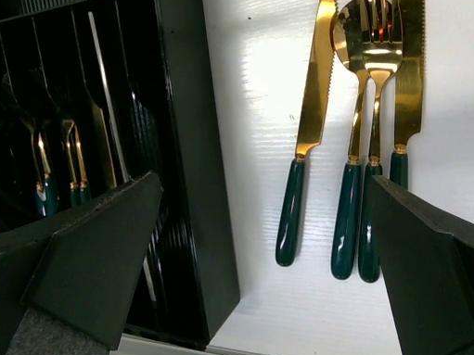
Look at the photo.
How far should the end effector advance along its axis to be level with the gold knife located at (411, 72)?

8.6 cm

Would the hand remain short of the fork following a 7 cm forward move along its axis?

yep

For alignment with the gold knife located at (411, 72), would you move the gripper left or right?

right

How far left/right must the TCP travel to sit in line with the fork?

6.8 cm to the right

